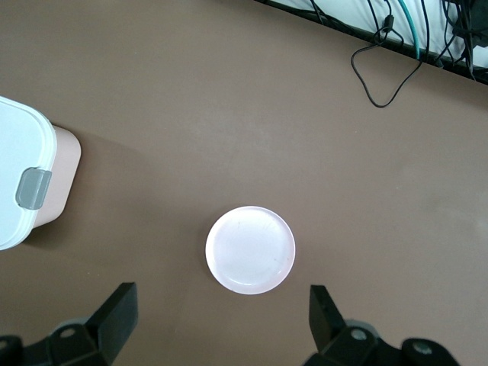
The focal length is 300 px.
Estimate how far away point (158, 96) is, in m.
0.612
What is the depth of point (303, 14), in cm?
61.7
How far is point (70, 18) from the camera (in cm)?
60.0
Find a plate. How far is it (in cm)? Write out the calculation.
Position in the image: (249, 251)
Edges: (206, 250), (294, 250)
Span in pixels = 294 - 206 = 88 px
True span: about 18.5 cm
Depth = focal length * true span / span in pixels = 300 * 18.5 / 88 = 63.1 cm
